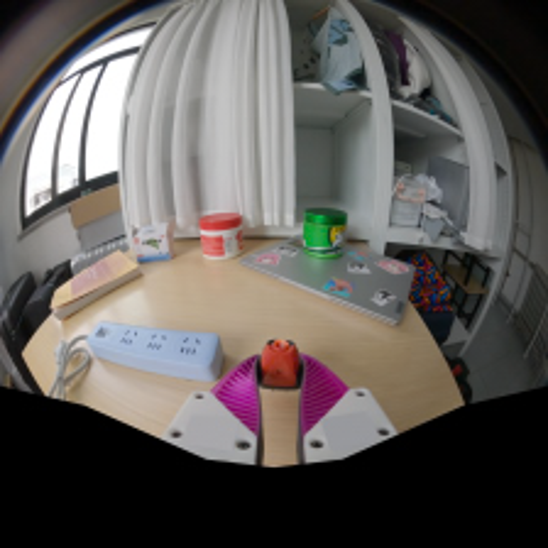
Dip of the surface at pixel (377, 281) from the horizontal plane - 1°
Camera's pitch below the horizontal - 28°
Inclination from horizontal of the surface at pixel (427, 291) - 31°
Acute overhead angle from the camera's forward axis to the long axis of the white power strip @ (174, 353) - 90°
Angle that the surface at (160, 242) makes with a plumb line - 7°
